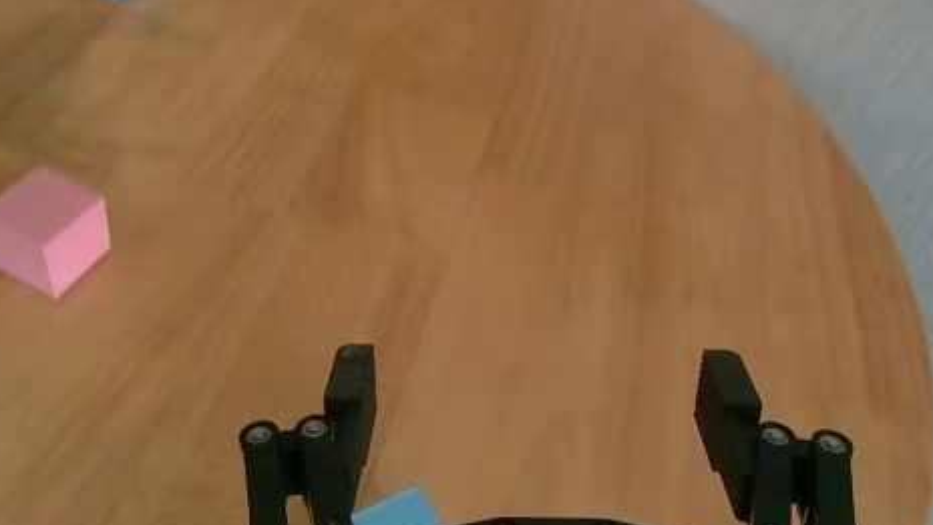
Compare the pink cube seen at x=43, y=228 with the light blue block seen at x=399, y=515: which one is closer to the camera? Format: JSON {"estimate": "light blue block"}
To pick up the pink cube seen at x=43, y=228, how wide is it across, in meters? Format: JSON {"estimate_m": 0.043}
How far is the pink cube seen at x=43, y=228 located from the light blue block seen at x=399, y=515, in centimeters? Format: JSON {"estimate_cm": 16.1}
